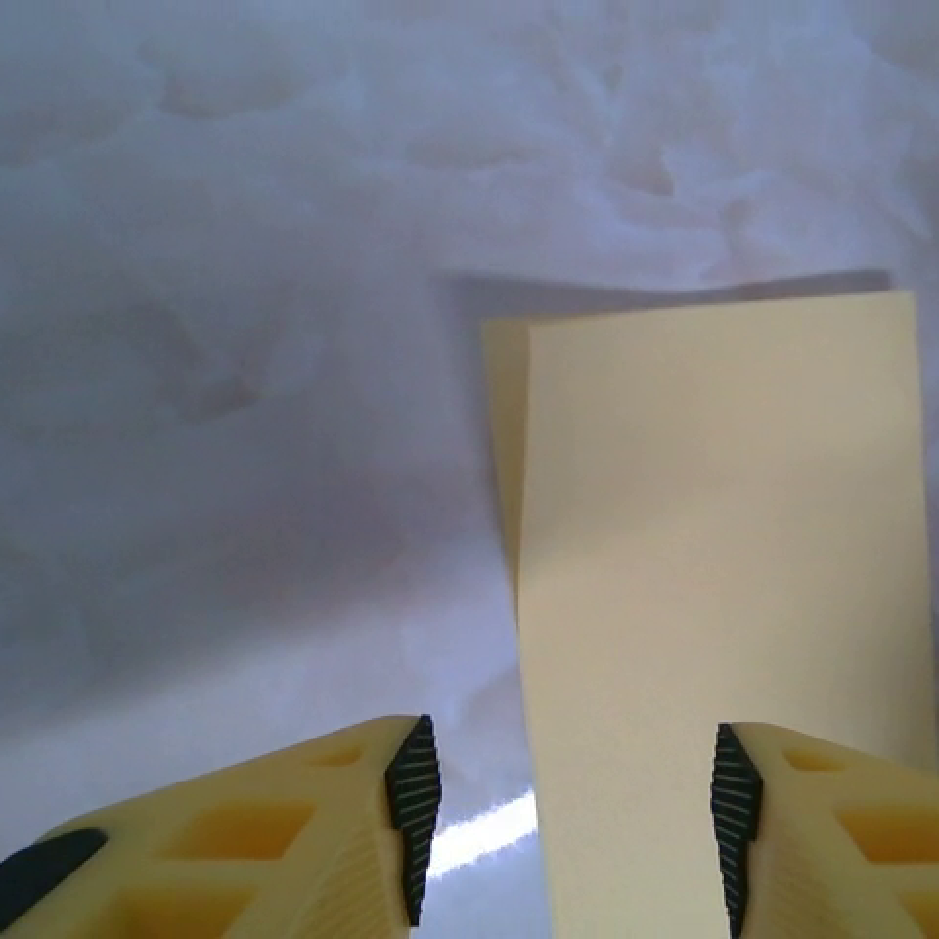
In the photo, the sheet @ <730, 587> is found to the right of the gripper.
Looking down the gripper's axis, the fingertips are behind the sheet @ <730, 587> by 6.5 cm.
